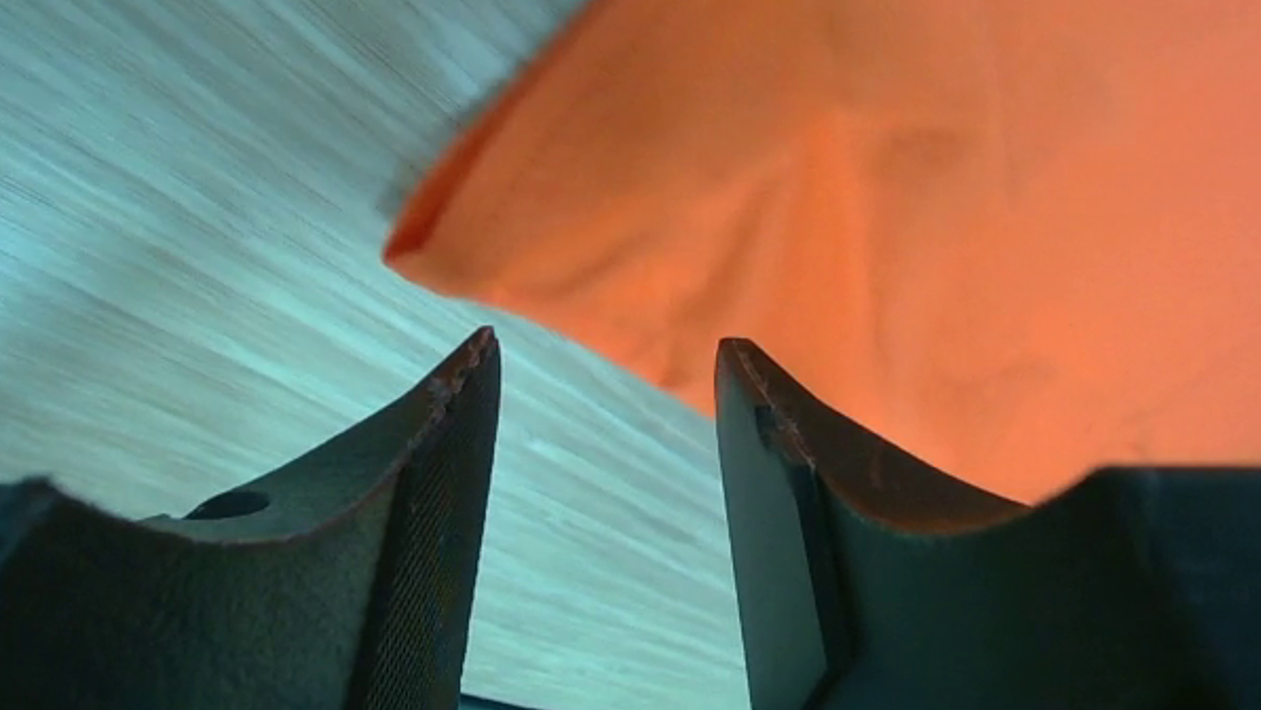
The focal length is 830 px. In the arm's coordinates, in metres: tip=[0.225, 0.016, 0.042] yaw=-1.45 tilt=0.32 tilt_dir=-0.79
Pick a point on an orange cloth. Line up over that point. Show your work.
Orange cloth: pixel (932, 110)
Going straight down, the gripper lands at: (574, 243)
Offset right in the picture ≈ 0.076 m
Offset up in the picture ≈ 0.022 m
Picture right, in the arm's axes = (cos(yaw), sin(yaw)) = (cos(-1.45), sin(-1.45)) = (0.121, -0.993)
Picture up, in the arm's axes = (-sin(yaw), cos(yaw)) = (0.993, 0.121)
Move = offset right × picture right + offset up × picture up = 0.076 × (0.121, -0.993) + 0.022 × (0.993, 0.121) = (0.031, -0.073) m
Target = tip + move = (0.225, 0.016) + (0.031, -0.073) = (0.256, -0.057) m
Distance to move = √(0.031² + (-0.073)²) = 0.079 m
Lined up before moving (within 0.02 m)? 0.079 ≥ 0.02, so no
